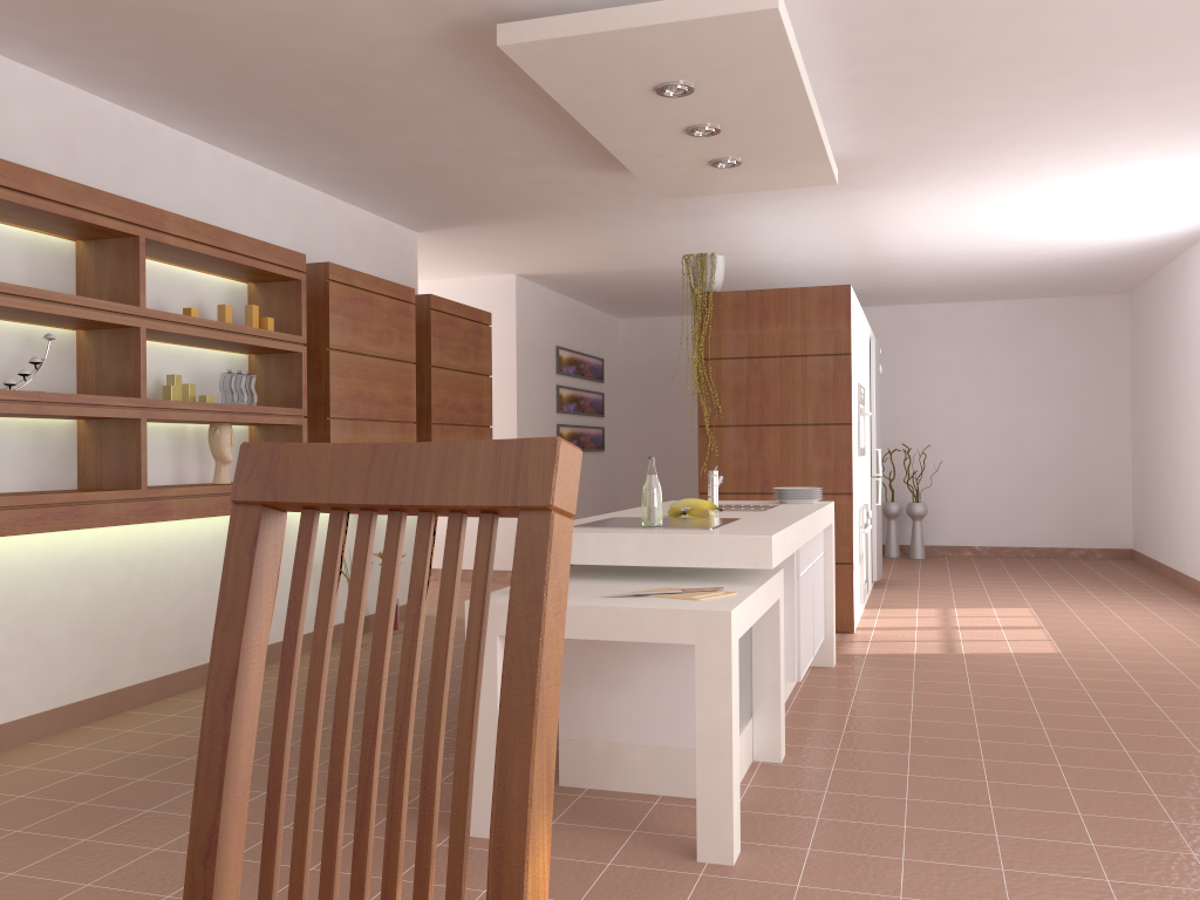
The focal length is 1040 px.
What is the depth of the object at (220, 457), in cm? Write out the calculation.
Endpoints: (220, 422), (220, 484)
Actual size ~ 26.9 cm
Size in pixels = 484 - 422 = 62 px
Distance = focal length * actual size / size in pixels = 1040 * 26.9 / 62 = 451.2 cm
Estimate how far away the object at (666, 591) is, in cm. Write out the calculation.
Endpoints: (609, 595), (723, 589)
Actual size ~ 32.2 cm
Size in pixels = sqrt((723 - 609)**2 + (595 - 589)**2) = 114 px
Distance = focal length * actual size / size in pixels = 1040 * 32.2 / 114 = 293.8 cm
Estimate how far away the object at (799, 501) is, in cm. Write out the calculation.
Endpoints: (776, 502), (822, 500)
Actual size ~ 22.1 cm
Size in pixels = sqrt((822 - 776)**2 + (502 - 500)**2) = 46 px
Distance = focal length * actual size / size in pixels = 1040 * 22.1 / 46 = 499.7 cm
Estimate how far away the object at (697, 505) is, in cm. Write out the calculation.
Endpoints: (670, 505), (717, 505)
Actual size ~ 18.0 cm
Size in pixels = 717 - 670 = 47 px
Distance = focal length * actual size / size in pixels = 1040 * 18.0 / 47 = 398.3 cm
